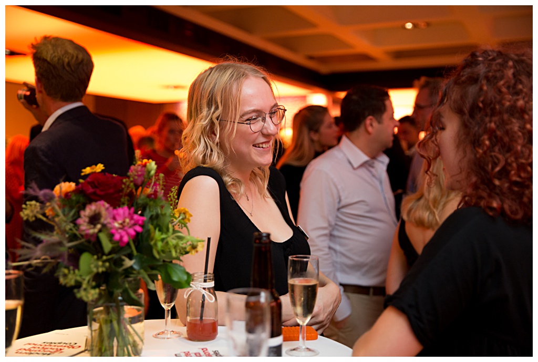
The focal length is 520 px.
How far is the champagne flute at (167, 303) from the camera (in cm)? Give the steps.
Endpoints: (160, 278), (158, 338)
Actual span ≈ 15.7 cm
Span in the image = √((160 - 158)² + (338 - 278)²) = 60 px
Distance = focal length × actual span / span in the image = 520 × 15.7 / 60 = 136.1 cm
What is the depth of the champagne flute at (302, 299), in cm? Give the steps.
Endpoints: (303, 255), (301, 356)
Actual span ≈ 24.0 cm
Span in the image = √((303 - 301)² + (356 - 255)²) = 101 px
Distance = focal length × actual span / span in the image = 520 × 24.0 / 101 = 123.6 cm
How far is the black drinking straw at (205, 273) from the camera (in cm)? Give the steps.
Endpoints: (209, 236), (201, 320)
Actual span ≈ 20.7 cm
Span in the image = √((209 - 201)² + (320 - 236)²) = 84 px
Distance = focal length × actual span / span in the image = 520 × 20.7 / 84 = 128.1 cm
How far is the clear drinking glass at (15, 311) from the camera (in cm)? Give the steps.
Endpoints: (7, 269), (7, 353)
Actual span ≈ 17.2 cm
Span in the image = 353 - 269 = 84 px
Distance = focal length × actual span / span in the image = 520 × 17.2 / 84 = 106.5 cm
